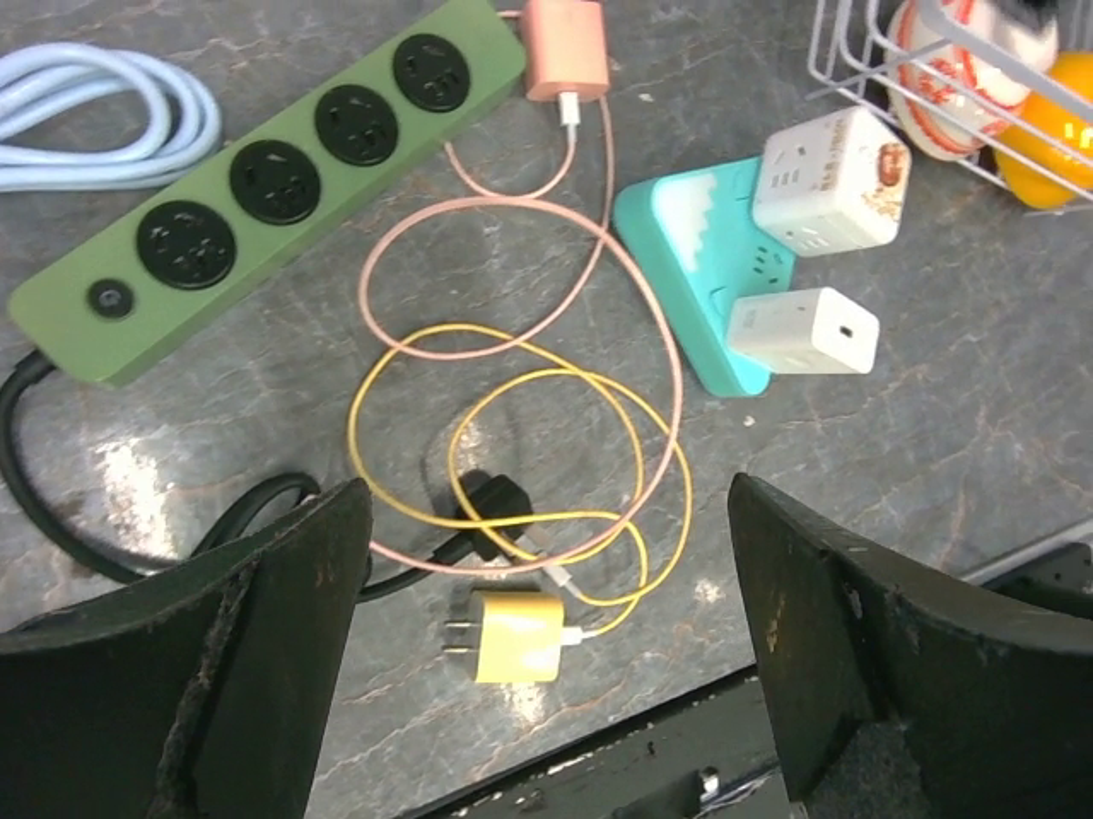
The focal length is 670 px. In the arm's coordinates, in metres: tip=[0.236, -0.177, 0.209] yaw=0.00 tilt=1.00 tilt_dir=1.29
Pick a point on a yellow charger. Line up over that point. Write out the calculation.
Yellow charger: pixel (513, 637)
Where the gripper would land: (392, 473)
Error right in the image ≈ 0.055 m
Error up in the image ≈ -0.079 m
Image right, in the arm's axes = (cos(yaw), sin(yaw)) = (cos(0.00), sin(0.00)) = (1.000, 0.000)
Image up, in the arm's axes = (-sin(yaw), cos(yaw)) = (0.000, 1.000)
Move = error right × image right + error up × image up = 0.055 × (1.000, 0.000) + (-0.079) × (0.000, 1.000) = (0.055, -0.079) m
Target = tip + move = (0.236, -0.177) + (0.055, -0.079) = (0.291, -0.256) m
Length of the move = √(0.055² + (-0.079)²) = 0.096 m
Lined up before the move (within 0.02 m)? 0.096 ≥ 0.02, so no
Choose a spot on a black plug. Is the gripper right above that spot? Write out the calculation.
Black plug: pixel (496, 499)
Where the gripper would land: (392, 473)
Error right in the image ≈ 0.043 m
Error up in the image ≈ -0.011 m
Image right, in the arm's axes = (cos(yaw), sin(yaw)) = (cos(0.00), sin(0.00)) = (1.000, 0.000)
Image up, in the arm's axes = (-sin(yaw), cos(yaw)) = (0.000, 1.000)
Move = error right × image right + error up × image up = 0.043 × (1.000, 0.000) + (-0.011) × (0.000, 1.000) = (0.043, -0.011) m
Target = tip + move = (0.236, -0.177) + (0.043, -0.011) = (0.279, -0.188) m
Length of the move = √(0.043² + (-0.011)²) = 0.044 m
Lined up (within 0.02 m)? 0.044 ≥ 0.02, so no
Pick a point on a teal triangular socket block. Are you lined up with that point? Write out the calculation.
Teal triangular socket block: pixel (683, 239)
Where the gripper would land: (392, 473)
Error right in the image ≈ 0.137 m
Error up in the image ≈ 0.120 m
Image right, in the arm's axes = (cos(yaw), sin(yaw)) = (cos(0.00), sin(0.00)) = (1.000, 0.000)
Image up, in the arm's axes = (-sin(yaw), cos(yaw)) = (0.000, 1.000)
Move = error right × image right + error up × image up = 0.137 × (1.000, 0.000) + 0.120 × (0.000, 1.000) = (0.137, 0.120) m
Target = tip + move = (0.236, -0.177) + (0.137, 0.120) = (0.373, -0.057) m
Length of the move = √(0.137² + 0.120²) = 0.182 m
Lined up (within 0.02 m)? 0.182 ≥ 0.02, so no
